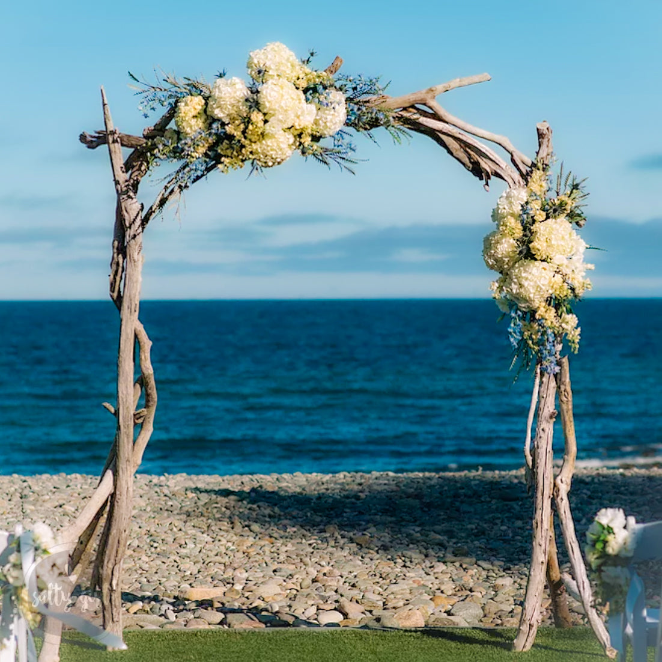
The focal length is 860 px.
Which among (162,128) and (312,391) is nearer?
(162,128)

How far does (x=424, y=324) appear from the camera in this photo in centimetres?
6031

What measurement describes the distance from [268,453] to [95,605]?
1248 cm

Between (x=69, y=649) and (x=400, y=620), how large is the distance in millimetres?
1945

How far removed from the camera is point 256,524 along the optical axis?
25.9 feet

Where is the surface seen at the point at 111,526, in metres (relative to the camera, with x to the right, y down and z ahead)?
(-1.10, 0.98, 4.31)

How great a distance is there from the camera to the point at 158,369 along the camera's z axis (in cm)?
3259

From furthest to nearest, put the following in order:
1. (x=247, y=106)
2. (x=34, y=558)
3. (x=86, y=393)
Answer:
1. (x=86, y=393)
2. (x=247, y=106)
3. (x=34, y=558)

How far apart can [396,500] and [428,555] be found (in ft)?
6.04

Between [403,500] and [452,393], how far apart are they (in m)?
18.8

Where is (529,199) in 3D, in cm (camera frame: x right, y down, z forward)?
(98, -65, 424)

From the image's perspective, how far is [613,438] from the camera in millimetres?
19625

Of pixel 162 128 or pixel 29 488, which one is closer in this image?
pixel 162 128

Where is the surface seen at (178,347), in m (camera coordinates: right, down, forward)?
(-7.40, 0.80, 41.50)

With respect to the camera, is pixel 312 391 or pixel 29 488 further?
pixel 312 391

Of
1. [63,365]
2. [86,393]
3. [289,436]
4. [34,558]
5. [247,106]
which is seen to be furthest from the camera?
[63,365]

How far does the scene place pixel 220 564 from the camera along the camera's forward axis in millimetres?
6684

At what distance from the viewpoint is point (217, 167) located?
4.32 metres

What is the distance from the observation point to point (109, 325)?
192 feet

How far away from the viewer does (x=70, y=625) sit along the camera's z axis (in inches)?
121

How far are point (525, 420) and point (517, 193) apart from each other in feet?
58.7

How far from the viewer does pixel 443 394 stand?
26844 mm

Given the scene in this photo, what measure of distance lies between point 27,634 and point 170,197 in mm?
2084
